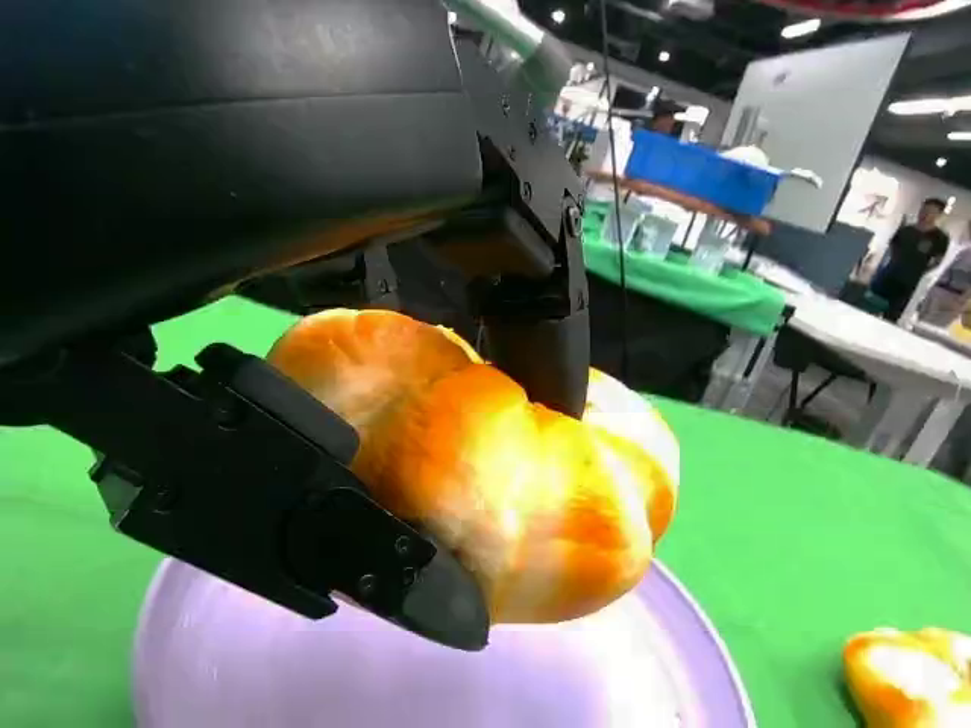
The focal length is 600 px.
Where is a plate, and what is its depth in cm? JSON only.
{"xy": [258, 668], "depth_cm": 17.9}
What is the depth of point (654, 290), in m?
0.867
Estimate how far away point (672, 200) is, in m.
0.951
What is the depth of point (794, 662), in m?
0.261
